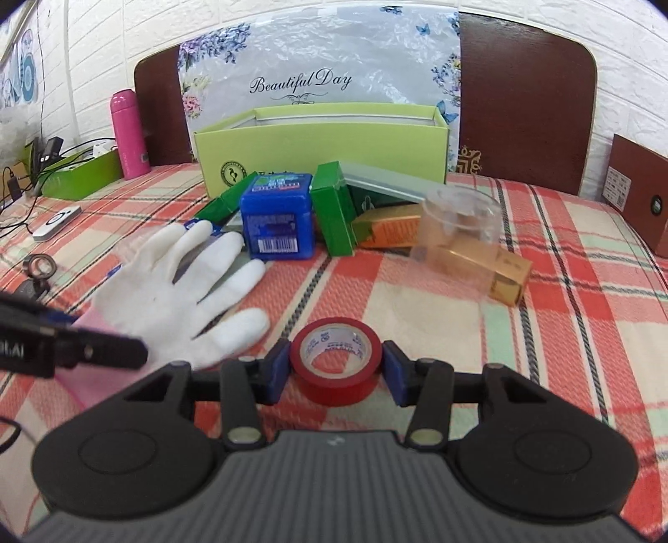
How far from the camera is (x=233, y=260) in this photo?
227mm

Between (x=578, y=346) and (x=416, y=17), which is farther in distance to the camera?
(x=416, y=17)

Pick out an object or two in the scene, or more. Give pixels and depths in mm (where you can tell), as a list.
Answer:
- pale green open cardboard box (322, 155)
- blue cube-shaped box (278, 217): 225 mm
- table (480, 334): 179 mm
- white knitted glove (167, 301): 187 mm
- glossy red tape roll (336, 368)
- clear round plastic tub (459, 234)

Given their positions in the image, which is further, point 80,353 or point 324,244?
point 324,244

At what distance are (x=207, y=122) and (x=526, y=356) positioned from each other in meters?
0.58

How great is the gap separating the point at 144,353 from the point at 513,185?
17.01 inches

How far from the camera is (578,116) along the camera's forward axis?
0.30m

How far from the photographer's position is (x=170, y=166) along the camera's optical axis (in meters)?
0.54

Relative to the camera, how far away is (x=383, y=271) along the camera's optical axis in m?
0.23

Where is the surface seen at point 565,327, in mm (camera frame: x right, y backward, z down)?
(162, -173, 39)

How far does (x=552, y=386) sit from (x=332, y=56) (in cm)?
46.3

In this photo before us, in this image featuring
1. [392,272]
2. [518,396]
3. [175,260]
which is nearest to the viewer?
[518,396]

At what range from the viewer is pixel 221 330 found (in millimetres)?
171

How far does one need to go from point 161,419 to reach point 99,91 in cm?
91.3

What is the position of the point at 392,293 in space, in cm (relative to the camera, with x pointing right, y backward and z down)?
(4.0, -21.4, 1.5)

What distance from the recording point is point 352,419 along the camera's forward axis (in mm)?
137

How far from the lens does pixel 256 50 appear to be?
39.0 centimetres

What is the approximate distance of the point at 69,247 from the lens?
0.30 m
